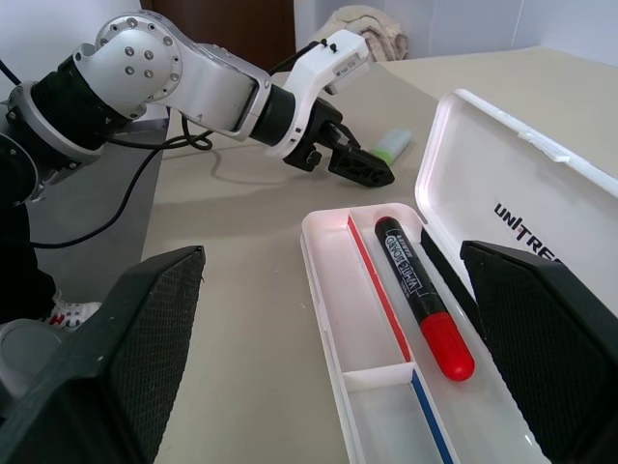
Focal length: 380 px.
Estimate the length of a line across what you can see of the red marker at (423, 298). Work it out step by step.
True size: about 1.8 cm
Opposite edges: (410, 306), (436, 292)
Size in the image = sqrt((436 - 410)^2 + (306 - 292)^2) = 30 px
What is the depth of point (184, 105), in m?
0.278
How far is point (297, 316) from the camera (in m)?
0.245
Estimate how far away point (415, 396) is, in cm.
19.1
